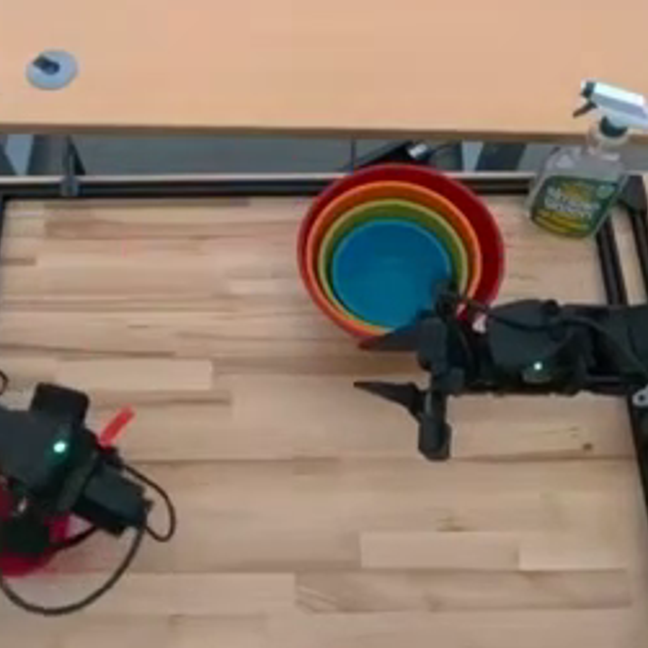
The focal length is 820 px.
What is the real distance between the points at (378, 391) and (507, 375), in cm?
12.7
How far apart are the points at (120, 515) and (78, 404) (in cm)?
17.0
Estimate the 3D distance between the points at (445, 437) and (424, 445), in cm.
2.4
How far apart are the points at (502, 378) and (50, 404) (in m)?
0.48
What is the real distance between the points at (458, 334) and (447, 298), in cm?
6.9
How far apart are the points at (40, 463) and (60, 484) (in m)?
0.03
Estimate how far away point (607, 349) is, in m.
0.73
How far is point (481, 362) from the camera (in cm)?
77.1
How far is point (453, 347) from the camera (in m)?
0.74
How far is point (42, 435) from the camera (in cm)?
72.6
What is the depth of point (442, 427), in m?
0.77
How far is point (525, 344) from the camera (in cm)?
68.6
